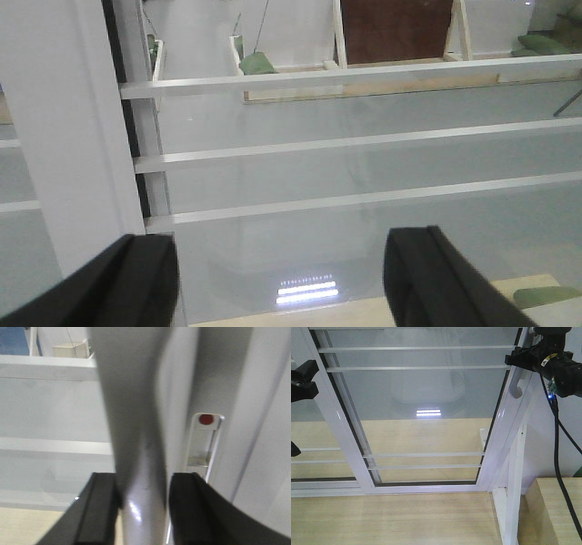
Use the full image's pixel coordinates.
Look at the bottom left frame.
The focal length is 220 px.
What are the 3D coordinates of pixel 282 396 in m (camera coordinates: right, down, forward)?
(0.091, -0.021, 0.152)

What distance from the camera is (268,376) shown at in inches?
5.80

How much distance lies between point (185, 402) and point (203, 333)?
4.6cm

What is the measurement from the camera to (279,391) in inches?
5.97

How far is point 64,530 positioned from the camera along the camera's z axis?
0.220 feet

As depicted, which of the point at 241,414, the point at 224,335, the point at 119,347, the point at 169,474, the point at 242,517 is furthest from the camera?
the point at 169,474

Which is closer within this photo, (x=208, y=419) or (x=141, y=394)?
(x=141, y=394)

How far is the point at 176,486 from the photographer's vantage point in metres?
0.09

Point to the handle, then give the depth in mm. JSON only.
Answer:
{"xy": [137, 441], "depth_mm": 64}

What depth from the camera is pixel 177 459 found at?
189 mm

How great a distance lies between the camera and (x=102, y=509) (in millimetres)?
76

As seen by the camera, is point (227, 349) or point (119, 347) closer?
point (119, 347)

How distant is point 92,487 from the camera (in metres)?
0.09

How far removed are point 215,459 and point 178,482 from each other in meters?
0.11

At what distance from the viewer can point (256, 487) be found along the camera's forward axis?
0.20 m

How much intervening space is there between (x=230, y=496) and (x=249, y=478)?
0.03m

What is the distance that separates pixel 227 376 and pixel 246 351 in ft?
0.06

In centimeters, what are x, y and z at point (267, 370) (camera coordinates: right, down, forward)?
(7.8, -3.6, 14.5)
